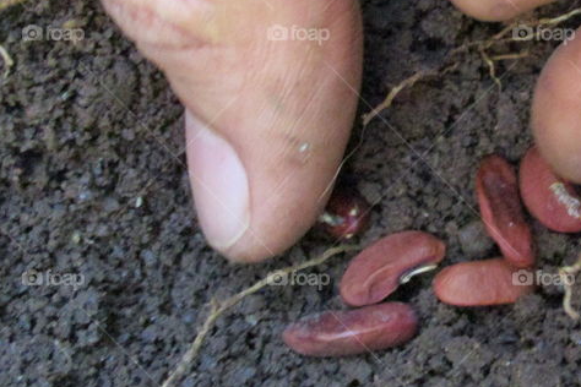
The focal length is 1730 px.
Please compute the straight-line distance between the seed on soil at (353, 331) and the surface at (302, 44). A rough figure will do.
Estimated: 34 millimeters.
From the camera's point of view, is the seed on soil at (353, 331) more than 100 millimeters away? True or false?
True
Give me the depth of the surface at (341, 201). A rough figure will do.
Somewhere near 215 millimeters.
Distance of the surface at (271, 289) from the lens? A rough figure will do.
It's roughly 212 millimeters from the lens.
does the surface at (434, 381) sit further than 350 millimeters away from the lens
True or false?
False
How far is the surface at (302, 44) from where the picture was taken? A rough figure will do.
About 201 millimeters.
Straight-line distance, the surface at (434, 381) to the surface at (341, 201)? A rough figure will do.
Estimated: 28 millimeters.
